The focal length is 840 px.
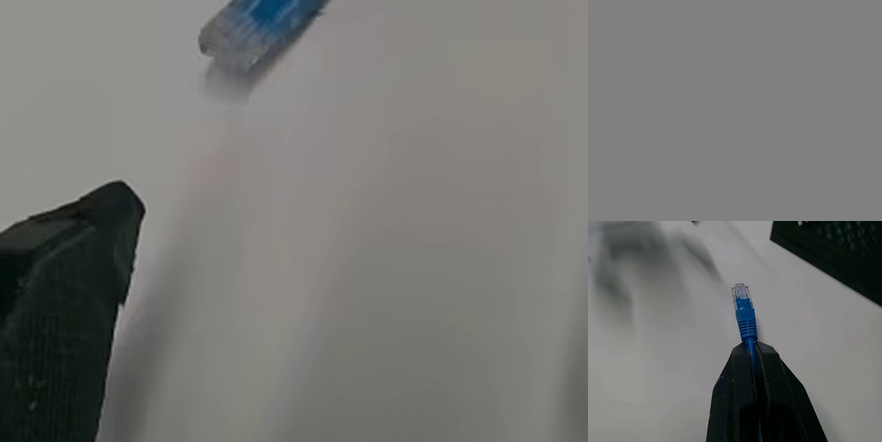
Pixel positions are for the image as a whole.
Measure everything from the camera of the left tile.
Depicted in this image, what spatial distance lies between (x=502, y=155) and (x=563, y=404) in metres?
0.050

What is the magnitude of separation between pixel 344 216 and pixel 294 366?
0.100 feet

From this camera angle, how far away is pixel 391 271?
150 millimetres

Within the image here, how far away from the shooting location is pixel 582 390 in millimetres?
135

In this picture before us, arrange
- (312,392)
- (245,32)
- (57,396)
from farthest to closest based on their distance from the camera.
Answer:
(245,32)
(312,392)
(57,396)

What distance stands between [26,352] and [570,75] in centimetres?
13.1

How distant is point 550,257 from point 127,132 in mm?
88

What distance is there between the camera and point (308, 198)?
6.31 inches

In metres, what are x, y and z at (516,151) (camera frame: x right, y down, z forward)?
(0.044, -0.014, 0.160)

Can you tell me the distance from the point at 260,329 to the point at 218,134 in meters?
0.044

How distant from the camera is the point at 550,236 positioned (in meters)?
0.150

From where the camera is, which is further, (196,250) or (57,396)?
(196,250)

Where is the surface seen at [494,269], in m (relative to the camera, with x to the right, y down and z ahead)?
(0.036, 0.009, 0.148)

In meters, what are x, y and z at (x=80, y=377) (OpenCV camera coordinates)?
(-0.021, 0.016, 0.088)

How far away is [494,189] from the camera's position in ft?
0.513

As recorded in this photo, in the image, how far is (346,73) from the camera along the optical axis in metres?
0.175

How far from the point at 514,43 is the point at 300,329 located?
78mm

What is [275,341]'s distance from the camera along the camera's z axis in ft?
0.481

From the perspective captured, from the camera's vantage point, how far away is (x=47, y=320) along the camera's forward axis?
7.8 cm

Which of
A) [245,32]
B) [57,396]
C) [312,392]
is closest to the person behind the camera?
[57,396]

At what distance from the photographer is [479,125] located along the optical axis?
0.539 feet

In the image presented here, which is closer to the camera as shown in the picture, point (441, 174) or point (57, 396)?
point (57, 396)

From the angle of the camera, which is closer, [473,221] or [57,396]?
[57,396]
